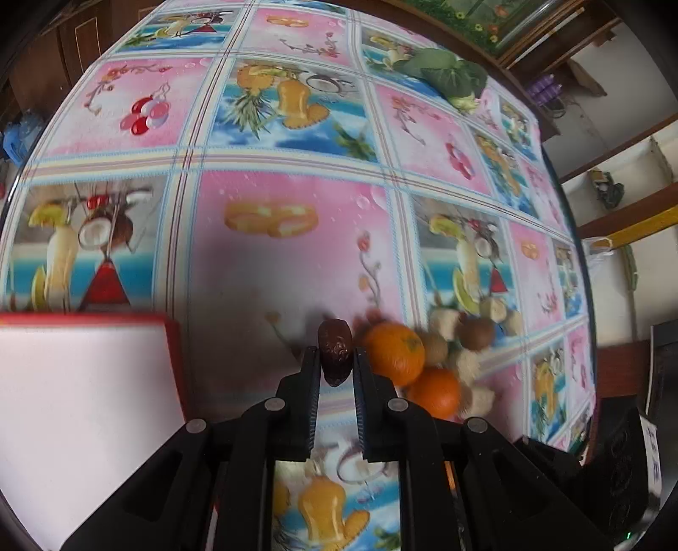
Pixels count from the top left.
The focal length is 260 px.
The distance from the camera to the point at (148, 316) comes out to 80 millimeters.
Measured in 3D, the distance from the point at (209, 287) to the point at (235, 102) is 141 millimeters.
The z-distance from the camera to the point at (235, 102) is 149 millimeters.
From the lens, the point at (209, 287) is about 122 millimeters away.
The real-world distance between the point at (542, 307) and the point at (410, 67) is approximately 337 millimeters.
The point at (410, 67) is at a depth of 233 millimeters.
